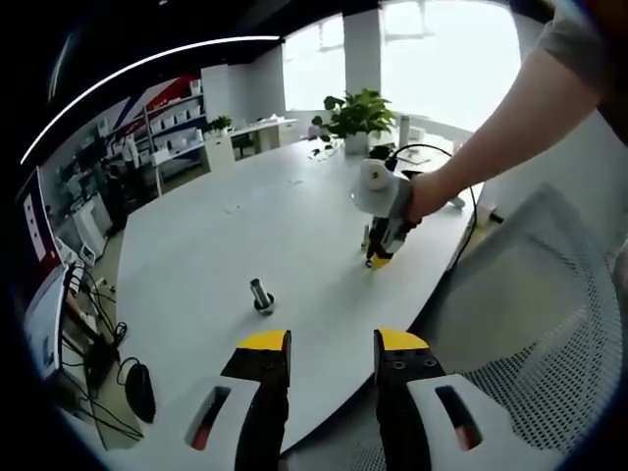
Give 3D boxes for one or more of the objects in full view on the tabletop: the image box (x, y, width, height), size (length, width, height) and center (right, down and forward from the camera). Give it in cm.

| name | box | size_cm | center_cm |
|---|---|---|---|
| metal bolt | [250, 279, 25, 35] | [3.2, 2.1, 6.7] | [-8.3, 10.2, 31.3] |

